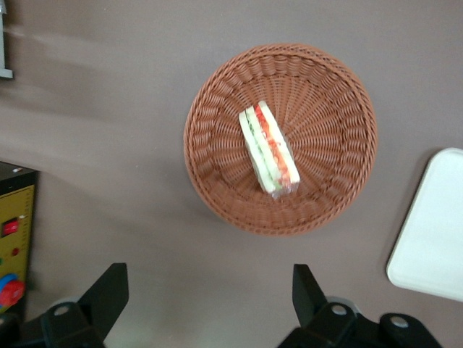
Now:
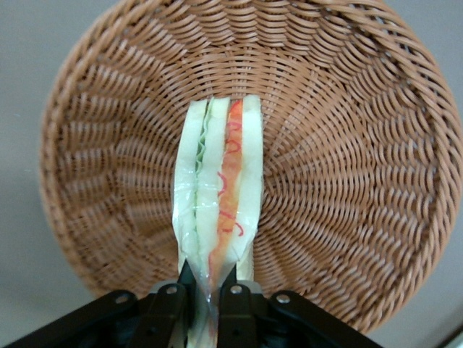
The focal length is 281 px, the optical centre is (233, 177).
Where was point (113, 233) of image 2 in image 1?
[221, 189]
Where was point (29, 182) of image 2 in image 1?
[167, 181]
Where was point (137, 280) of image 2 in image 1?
[240, 209]
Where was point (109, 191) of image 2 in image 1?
[212, 168]
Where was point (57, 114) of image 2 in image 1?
[191, 133]
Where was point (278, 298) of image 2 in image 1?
on the gripper
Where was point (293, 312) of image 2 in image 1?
on the gripper
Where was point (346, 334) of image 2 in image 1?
on the gripper
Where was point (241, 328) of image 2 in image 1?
on the gripper
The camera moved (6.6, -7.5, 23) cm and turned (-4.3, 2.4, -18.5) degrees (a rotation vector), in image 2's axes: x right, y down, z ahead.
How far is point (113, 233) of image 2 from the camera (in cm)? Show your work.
Match in image 1: (221, 189)
Lens distortion: small
With the camera's turn undone = (221, 189) rotated by (4.3, -2.4, 18.5) degrees = (210, 162)
Disparity in x = 210 − 113 = 97 px
Pixels from centre = 210 − 233 = -23 px
Depth = (focal length × move right − pixels from centre × move ahead) ÷ disparity = (281 × 6.6 − (-23) × 23) ÷ 97 = (1854.6 − (-529)) ÷ 97 = 2383.6 ÷ 97 = 24.6 cm
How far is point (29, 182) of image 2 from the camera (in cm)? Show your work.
Match in image 1: (167, 181)
Lens distortion: small
With the camera's turn undone = (167, 181) rotated by (4.3, -2.4, 18.5) degrees = (160, 137)
Disparity in x = 160 − 29 = 131 px
Pixels from centre = 160 − 233 = -73 px
Depth = (focal length × move right − pixels from centre × move ahead) ÷ disparity = (281 × 6.6 − (-73) × 23) ÷ 131 = (1854.6 − (-1679)) ÷ 131 = 3533.6 ÷ 131 = 27.0 cm
